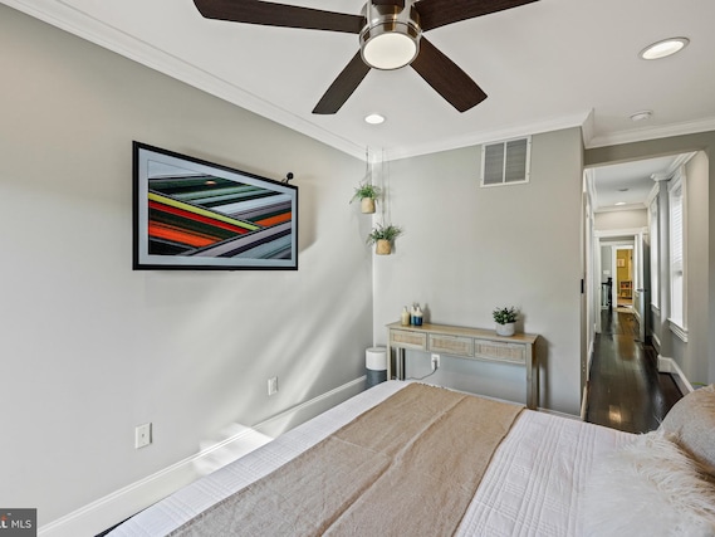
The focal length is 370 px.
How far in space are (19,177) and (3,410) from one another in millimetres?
973

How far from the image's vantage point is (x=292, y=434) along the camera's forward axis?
1.57 m

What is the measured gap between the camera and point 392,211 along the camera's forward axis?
3774mm

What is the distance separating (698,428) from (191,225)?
2.35 m

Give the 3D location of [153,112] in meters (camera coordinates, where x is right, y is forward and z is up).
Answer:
(-1.12, 2.02, 0.86)

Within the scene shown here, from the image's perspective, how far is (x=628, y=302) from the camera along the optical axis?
1194 cm

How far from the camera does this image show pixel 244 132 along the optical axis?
99.4 inches

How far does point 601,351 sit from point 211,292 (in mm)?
5913

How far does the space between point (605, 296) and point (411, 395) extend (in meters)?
10.3

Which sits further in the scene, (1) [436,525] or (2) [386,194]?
(2) [386,194]

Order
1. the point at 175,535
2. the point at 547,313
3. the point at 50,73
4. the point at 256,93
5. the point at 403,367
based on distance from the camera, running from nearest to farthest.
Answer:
the point at 175,535, the point at 50,73, the point at 256,93, the point at 547,313, the point at 403,367

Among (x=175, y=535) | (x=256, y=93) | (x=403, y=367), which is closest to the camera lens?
(x=175, y=535)

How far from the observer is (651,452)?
1.13m

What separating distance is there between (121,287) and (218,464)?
4.12 feet

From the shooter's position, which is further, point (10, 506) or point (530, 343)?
point (530, 343)

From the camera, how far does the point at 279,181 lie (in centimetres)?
275

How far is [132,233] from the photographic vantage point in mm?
1896

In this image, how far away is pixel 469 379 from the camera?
341cm

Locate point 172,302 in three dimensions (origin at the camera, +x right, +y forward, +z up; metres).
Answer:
(-1.06, 2.10, -0.19)

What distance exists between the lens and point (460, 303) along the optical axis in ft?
11.3

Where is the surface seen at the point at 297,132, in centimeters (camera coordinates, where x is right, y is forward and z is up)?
(-49, 296, 109)

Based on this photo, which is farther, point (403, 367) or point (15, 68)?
point (403, 367)

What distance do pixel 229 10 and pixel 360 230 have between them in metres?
2.50
